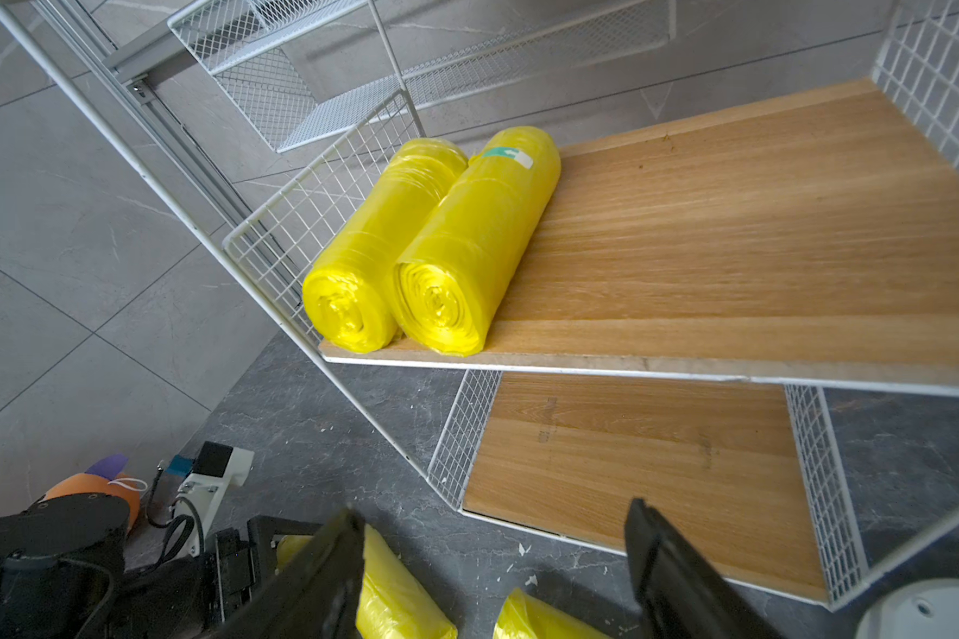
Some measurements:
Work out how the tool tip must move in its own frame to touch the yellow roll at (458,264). 1.9 centimetres to the left, then 4.0 centimetres up, then 7.4 centimetres forward.
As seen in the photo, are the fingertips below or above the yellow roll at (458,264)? Below.
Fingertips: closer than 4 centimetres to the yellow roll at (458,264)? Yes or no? No.
